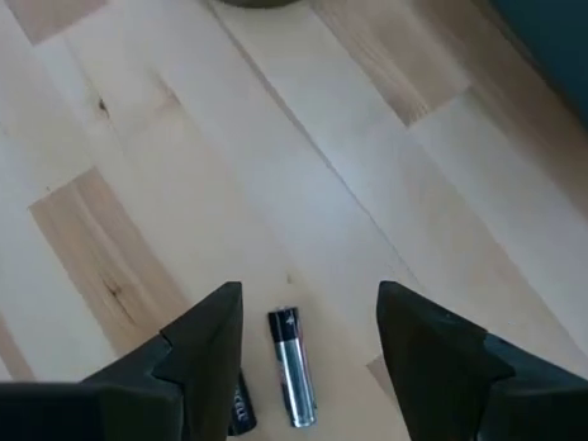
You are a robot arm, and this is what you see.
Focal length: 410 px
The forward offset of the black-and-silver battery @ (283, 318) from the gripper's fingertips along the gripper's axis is 5.9 cm.
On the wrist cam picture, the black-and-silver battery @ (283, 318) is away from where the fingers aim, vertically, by 4.5 cm down.
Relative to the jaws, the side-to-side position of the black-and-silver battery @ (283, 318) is 0.5 cm to the left.
